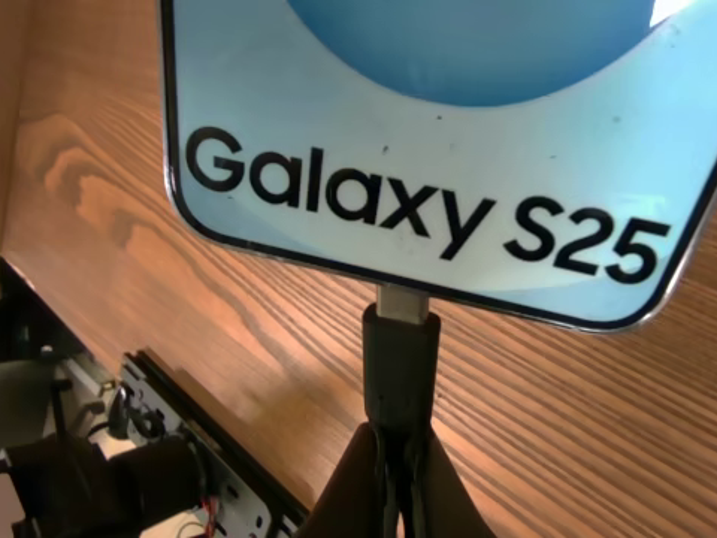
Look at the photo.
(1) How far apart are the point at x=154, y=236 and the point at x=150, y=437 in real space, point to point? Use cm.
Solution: roughly 19 centimeters
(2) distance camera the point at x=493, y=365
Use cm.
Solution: roughly 28 centimeters
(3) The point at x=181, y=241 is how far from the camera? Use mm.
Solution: roughly 473 millimeters
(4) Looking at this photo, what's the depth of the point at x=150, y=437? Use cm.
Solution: roughly 45 centimeters
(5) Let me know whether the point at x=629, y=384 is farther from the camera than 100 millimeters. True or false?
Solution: true
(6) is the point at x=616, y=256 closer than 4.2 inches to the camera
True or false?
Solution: true
